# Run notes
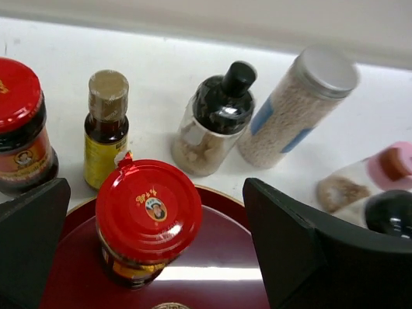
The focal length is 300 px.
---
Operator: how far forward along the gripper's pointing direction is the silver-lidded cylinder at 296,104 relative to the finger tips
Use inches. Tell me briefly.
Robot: Something like 5.4 inches.
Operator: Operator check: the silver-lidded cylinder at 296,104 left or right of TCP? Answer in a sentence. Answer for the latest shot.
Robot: Pretty sure it's right.
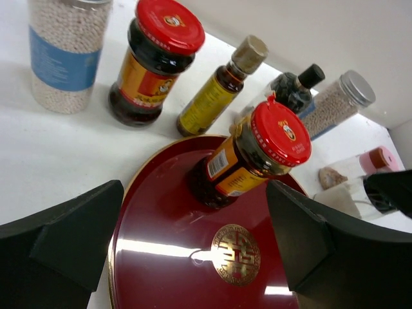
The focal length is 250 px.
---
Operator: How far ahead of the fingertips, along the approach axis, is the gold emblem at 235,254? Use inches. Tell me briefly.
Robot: Still 0.7 inches.
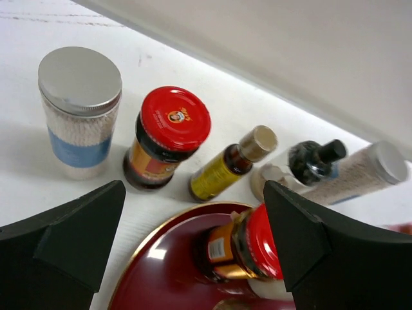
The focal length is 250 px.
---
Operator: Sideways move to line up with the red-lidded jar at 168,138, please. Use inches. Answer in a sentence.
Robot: It's 0.9 inches left.
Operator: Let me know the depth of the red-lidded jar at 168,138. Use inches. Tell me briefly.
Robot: 8.4 inches from the camera.
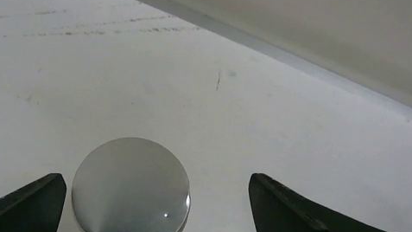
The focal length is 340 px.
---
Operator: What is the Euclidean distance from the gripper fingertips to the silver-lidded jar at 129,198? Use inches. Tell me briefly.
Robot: Looks like 0.7 inches.
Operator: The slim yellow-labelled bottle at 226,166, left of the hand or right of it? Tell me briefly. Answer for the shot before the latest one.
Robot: right
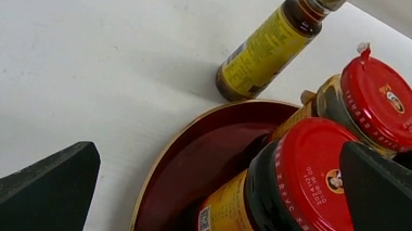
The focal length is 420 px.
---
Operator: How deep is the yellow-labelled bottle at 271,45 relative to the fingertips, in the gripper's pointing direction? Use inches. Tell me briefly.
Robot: Roughly 6.5 inches ahead of the tips.
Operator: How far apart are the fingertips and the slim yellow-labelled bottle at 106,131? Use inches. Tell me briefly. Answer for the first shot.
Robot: Around 4.1 inches, I'd say.
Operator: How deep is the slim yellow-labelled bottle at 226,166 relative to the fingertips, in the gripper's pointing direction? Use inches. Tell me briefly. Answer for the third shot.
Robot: Around 3.1 inches to go.
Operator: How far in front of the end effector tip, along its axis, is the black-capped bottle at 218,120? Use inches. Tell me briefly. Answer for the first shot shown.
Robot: 4.6 inches more.
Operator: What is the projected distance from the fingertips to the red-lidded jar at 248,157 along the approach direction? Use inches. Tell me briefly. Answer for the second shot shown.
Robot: About 2.4 inches along the axis.
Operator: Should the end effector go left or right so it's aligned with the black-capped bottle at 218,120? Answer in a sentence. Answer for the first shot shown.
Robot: I'm going with right.
